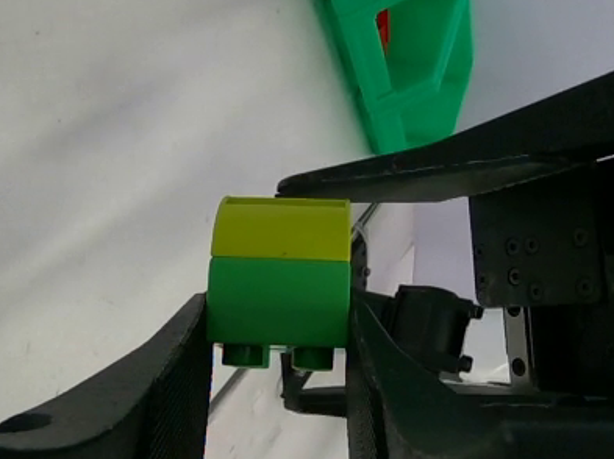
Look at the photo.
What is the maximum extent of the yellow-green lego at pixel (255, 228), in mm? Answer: It's 31 mm long.
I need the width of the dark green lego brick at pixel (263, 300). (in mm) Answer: Roughly 18 mm.
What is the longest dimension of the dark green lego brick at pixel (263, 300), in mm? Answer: About 30 mm.
